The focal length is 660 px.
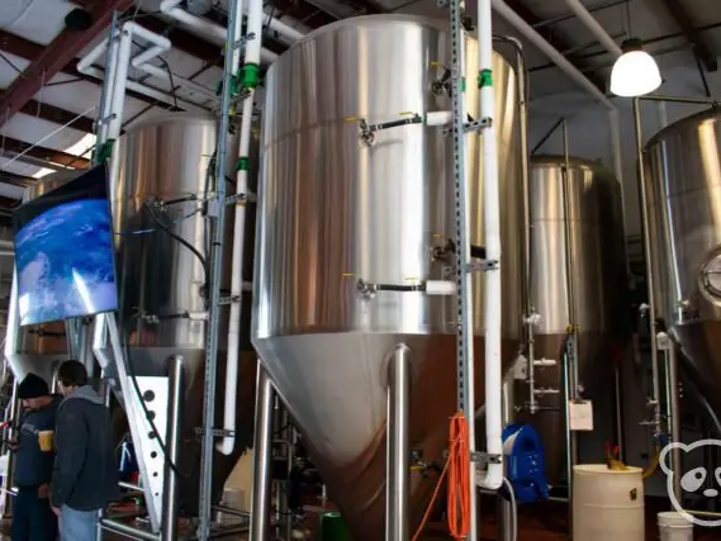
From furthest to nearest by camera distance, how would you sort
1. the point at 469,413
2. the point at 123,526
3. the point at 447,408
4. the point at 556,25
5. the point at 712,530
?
the point at 556,25, the point at 712,530, the point at 123,526, the point at 447,408, the point at 469,413

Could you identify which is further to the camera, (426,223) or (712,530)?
(712,530)

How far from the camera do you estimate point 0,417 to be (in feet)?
29.5

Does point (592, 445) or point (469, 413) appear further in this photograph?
point (592, 445)

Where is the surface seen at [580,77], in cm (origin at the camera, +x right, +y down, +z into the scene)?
(193, -169, 574)

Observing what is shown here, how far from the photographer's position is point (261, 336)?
2.78m

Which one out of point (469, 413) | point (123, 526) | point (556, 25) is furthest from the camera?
point (556, 25)

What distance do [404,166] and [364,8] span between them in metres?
3.13

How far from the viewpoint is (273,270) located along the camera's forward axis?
2777mm

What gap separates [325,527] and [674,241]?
2.68 metres

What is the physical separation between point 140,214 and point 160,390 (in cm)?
105

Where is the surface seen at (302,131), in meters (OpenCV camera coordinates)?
(-0.24, -0.59, 2.77)

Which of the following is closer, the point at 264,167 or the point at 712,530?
the point at 264,167

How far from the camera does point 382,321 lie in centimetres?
240

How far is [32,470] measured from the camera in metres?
3.69

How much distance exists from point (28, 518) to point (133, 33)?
10.5 ft

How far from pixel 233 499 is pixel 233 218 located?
2144mm

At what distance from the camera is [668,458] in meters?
4.13

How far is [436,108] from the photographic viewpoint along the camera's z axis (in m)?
2.55

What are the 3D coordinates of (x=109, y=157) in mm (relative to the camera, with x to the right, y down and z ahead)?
(-1623, -730, 4288)

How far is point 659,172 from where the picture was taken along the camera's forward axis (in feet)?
13.9

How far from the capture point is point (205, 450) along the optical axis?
304 centimetres

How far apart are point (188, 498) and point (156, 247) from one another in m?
1.47
